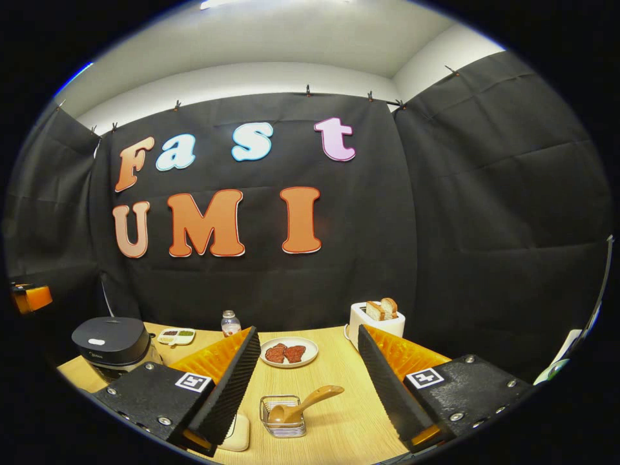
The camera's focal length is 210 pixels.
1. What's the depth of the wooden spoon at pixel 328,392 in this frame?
~0.200 metres.
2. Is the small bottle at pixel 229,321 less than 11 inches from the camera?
No.
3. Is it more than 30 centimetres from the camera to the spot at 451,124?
Yes.
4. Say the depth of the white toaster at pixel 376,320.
~0.512 metres.
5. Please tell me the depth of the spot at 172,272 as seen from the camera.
~0.793 metres.
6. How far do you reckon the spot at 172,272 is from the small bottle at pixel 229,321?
~0.455 metres.
